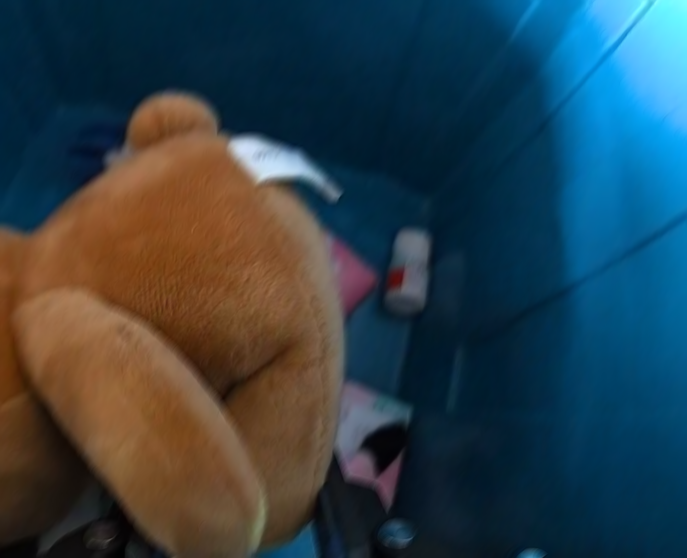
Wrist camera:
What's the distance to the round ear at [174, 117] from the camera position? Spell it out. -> one hundred eight millimetres
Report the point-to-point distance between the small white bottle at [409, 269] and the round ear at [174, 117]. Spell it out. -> two hundred nine millimetres
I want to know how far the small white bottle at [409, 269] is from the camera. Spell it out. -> two hundred ninety-five millimetres
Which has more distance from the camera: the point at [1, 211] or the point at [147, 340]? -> the point at [1, 211]
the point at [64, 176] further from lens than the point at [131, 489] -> yes
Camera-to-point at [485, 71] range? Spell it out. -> two hundred forty-five millimetres
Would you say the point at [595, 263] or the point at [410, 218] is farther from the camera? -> the point at [410, 218]
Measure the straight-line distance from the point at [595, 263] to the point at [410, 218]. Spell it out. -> one hundred eighty-six millimetres
